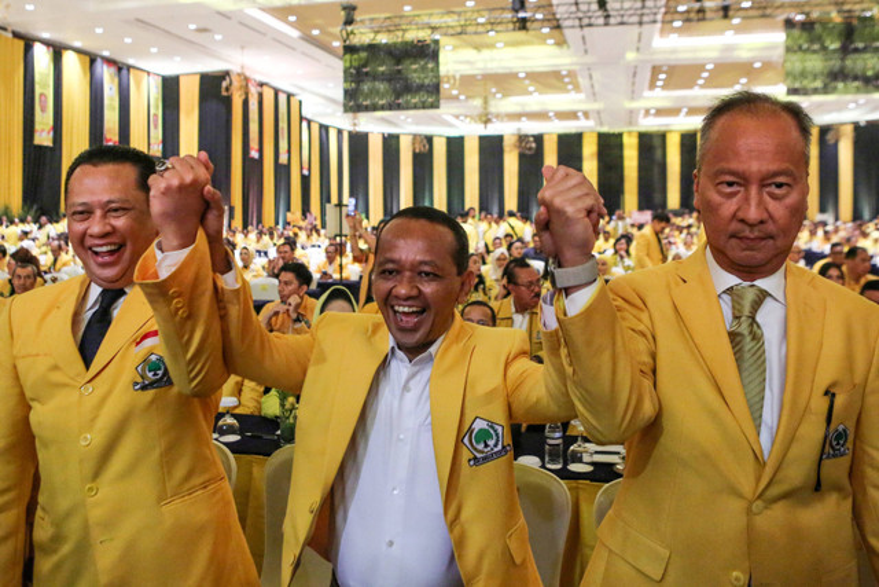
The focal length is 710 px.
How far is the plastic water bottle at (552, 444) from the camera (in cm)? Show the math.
Endpoints: (554, 423), (553, 470)
Real size ≈ 19.2 cm
Size in pixels = √((554 − 553)² + (470 − 423)²) = 47 px
Distance = focal length × real size / size in pixels = 710 × 19.2 / 47 = 290.0 cm
